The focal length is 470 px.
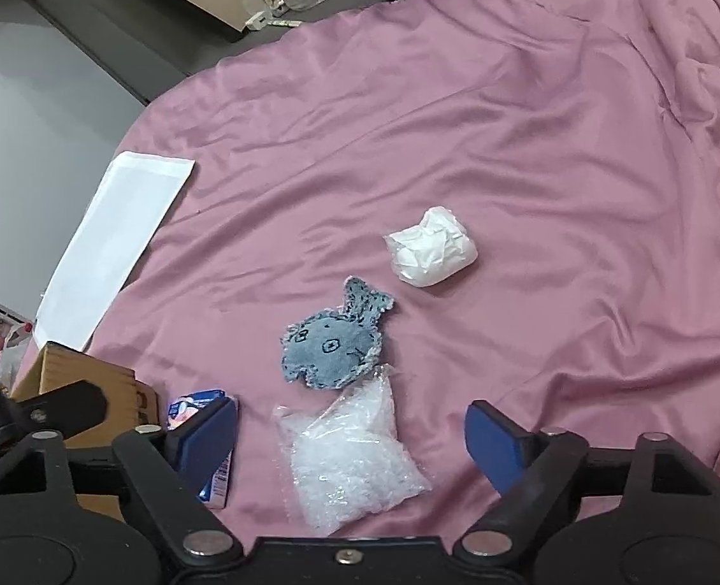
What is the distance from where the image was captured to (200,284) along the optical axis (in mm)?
371

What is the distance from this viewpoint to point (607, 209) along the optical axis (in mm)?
226

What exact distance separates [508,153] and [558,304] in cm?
10.3

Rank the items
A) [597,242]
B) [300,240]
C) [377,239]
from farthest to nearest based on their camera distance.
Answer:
[300,240], [377,239], [597,242]

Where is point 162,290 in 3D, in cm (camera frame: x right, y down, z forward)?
(-17.5, -0.2, 39.9)

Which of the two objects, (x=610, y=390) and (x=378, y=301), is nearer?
(x=610, y=390)

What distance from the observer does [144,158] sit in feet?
1.869

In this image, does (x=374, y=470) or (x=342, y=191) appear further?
(x=342, y=191)

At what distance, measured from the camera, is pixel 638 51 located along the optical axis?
0.818 feet

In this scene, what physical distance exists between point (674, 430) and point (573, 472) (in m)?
0.129

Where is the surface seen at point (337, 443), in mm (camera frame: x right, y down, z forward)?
(-11, 74, 226)

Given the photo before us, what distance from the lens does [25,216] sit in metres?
1.264

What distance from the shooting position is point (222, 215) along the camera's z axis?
15.95 inches

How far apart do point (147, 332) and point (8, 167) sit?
1326 millimetres

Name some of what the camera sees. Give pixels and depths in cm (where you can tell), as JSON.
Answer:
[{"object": "crumpled white wad", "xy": [431, 248], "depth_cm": 24.0}, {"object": "clear plastic bag", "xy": [352, 455]}, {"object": "blue fish-shaped plush", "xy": [332, 340], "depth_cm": 25.1}]

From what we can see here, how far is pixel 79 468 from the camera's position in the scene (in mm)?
75

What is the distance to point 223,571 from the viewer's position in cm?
5.1

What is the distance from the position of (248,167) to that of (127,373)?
216 mm
